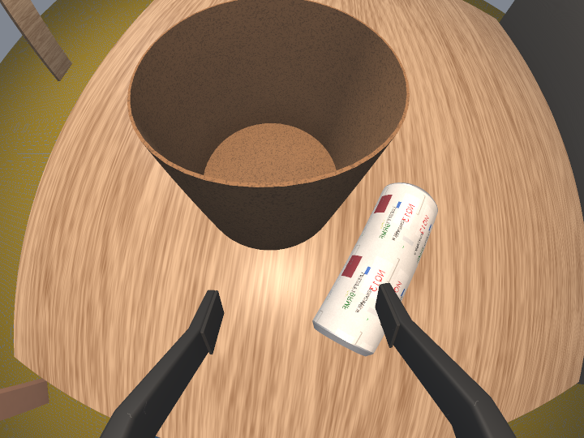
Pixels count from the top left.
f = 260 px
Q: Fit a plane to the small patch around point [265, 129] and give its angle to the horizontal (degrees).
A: 0 deg.
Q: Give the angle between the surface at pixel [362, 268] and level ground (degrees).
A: 43 deg.
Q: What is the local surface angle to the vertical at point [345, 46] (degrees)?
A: 0 deg.
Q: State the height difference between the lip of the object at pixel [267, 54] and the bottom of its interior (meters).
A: 0.137 m.
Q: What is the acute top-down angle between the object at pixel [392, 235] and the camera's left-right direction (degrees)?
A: 59 deg.
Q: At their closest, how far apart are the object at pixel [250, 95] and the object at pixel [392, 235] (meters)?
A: 0.027 m.
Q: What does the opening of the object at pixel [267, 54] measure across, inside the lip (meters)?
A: 0.128 m.
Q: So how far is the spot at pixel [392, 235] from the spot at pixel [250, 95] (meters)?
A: 0.162 m.
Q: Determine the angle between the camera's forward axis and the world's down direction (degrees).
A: 16 deg.
